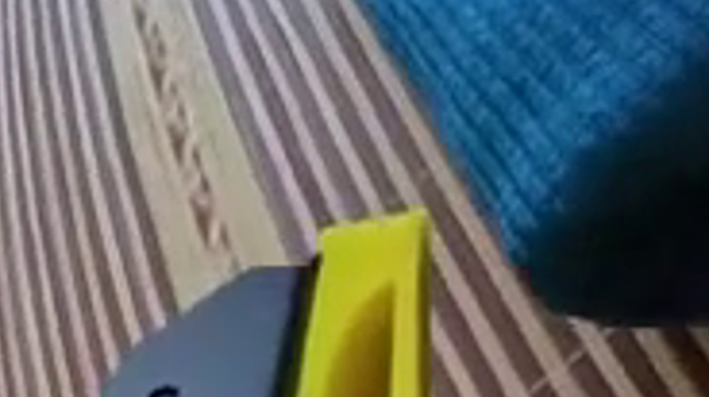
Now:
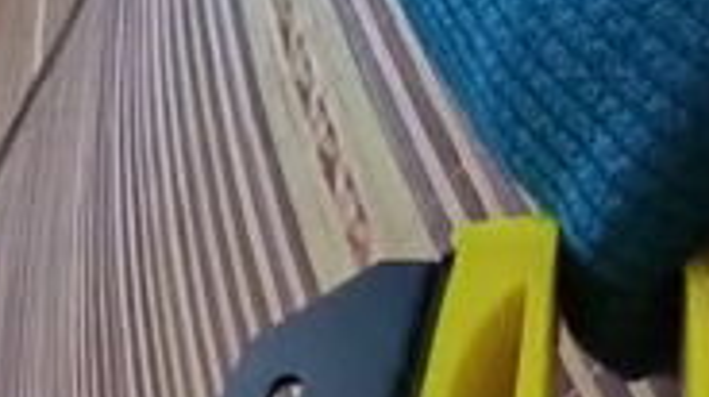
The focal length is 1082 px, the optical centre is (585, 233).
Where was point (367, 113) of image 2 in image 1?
[247, 162]
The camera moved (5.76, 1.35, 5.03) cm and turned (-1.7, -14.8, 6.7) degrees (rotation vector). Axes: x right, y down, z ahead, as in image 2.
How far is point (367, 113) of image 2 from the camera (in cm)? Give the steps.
Same point in image 1: (247, 162)
Lens distortion: too large to triangulate
Depth by eye ≈ 42.1 cm
